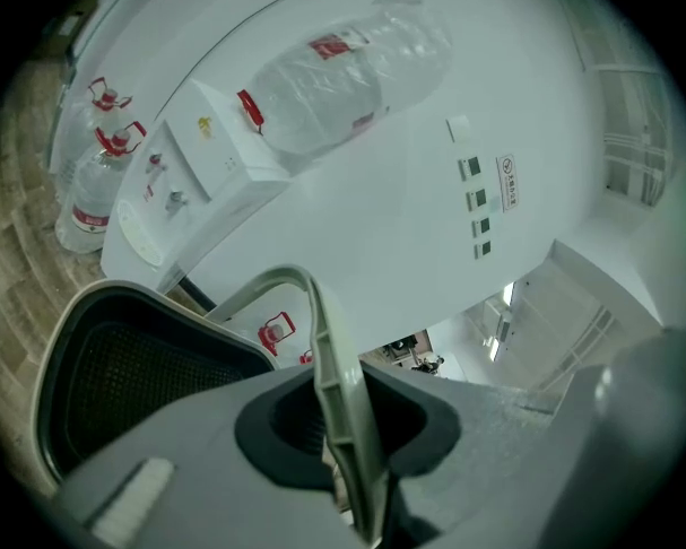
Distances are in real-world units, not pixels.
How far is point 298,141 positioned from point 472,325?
5.715m

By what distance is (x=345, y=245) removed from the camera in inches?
25.15

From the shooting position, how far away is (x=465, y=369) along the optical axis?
12.890ft

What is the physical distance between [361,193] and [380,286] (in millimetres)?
401

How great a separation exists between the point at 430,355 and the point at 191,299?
18.264 ft

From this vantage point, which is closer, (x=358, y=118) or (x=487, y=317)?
(x=358, y=118)

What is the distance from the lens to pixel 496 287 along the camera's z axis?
80.9 cm

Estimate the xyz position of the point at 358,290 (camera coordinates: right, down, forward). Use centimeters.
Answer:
(7.1, 7.4, 75.5)

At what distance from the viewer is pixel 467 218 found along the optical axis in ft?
1.957

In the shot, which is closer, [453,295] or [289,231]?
[289,231]

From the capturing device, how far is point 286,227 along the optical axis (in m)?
0.587

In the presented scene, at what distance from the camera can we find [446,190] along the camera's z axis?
538 millimetres

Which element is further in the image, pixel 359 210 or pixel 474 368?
pixel 474 368

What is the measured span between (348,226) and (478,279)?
2.446ft

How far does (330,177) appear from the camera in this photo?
507mm

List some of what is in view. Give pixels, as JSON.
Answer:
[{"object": "container", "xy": [123, 381]}]

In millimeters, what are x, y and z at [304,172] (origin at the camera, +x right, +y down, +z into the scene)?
(-122, -328, 491)

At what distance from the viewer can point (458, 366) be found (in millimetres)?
4088
